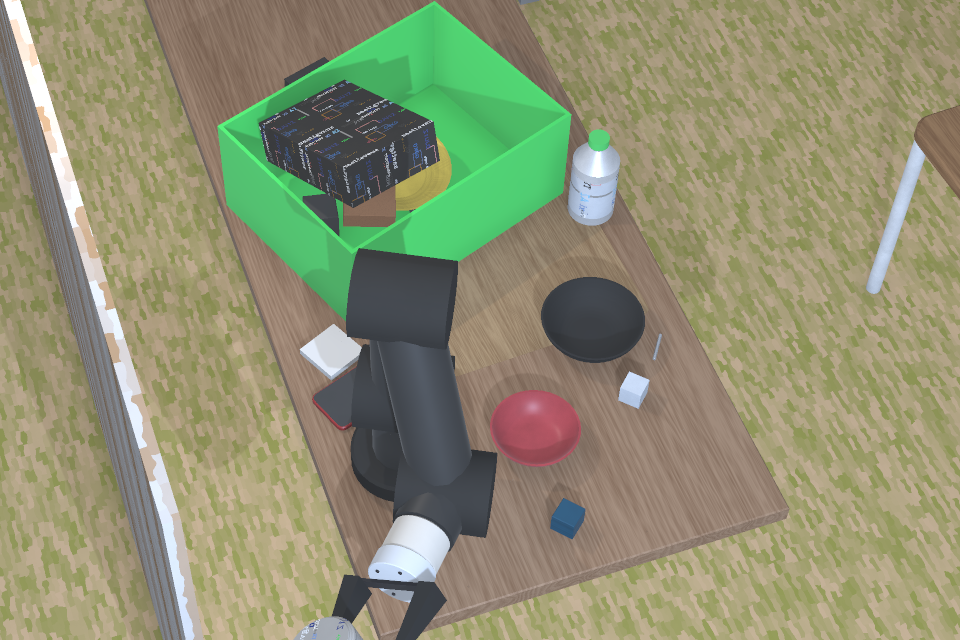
The photo places the tile at pixel (331, 352) at a depth of 2.53 metres.
The depth at the bowl at pixel (535, 428) is 2.47 metres.
The distance between the lens and the surface at (259, 181) is 2.55 metres.
Checking the surface at (238, 299) against the surface at (383, 163), the one with less depth is the surface at (383, 163).
